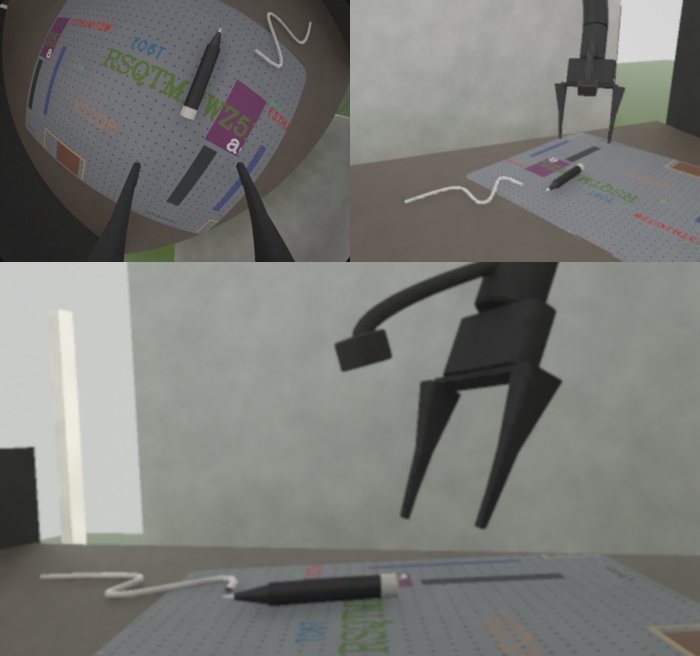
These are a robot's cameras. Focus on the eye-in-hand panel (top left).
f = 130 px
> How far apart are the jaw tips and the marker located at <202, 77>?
The marker located at <202, 77> is 0.100 meters away.
